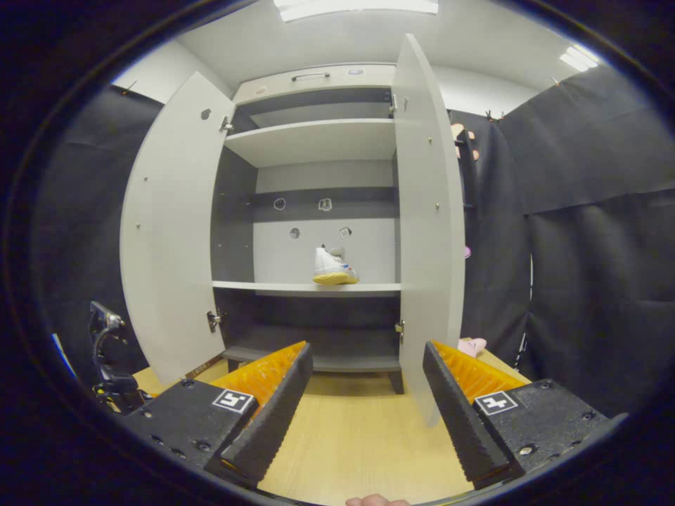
pixel (286, 206) distance from viewpoint (cm): 75.3
pixel (381, 232) range from camera (cm): 71.1
nearest pick (pixel (456, 126), pixel (435, 219)): pixel (435, 219)
camera depth of pixel (401, 176) (cm): 42.7
pixel (209, 128) observed depth (cm): 42.5
depth to pixel (434, 196) (cm): 24.2
